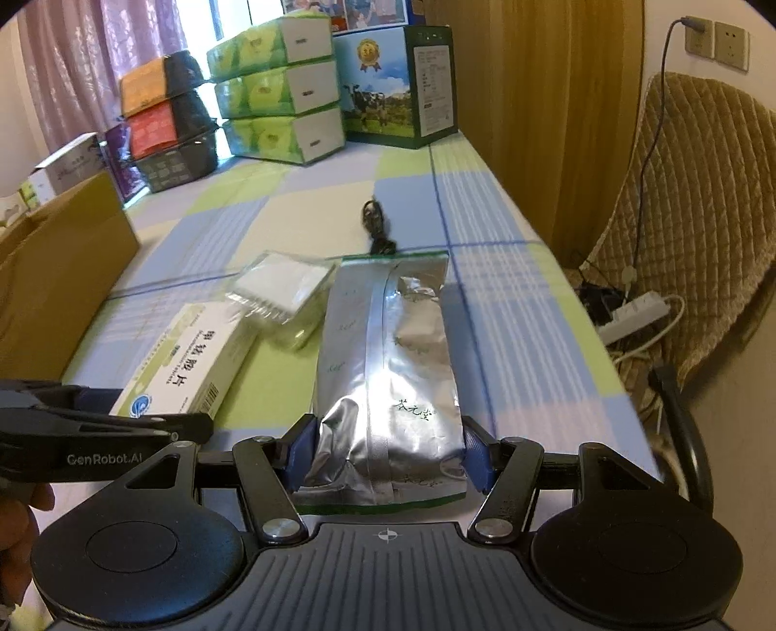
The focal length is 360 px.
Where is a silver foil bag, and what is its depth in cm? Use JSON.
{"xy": [386, 395], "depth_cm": 13.5}
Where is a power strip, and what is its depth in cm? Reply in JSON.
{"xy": [648, 307], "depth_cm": 51.7}
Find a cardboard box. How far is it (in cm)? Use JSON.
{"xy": [397, 75], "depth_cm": 43.2}
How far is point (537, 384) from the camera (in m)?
0.21
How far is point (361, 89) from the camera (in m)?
0.48
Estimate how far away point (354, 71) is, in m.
0.47
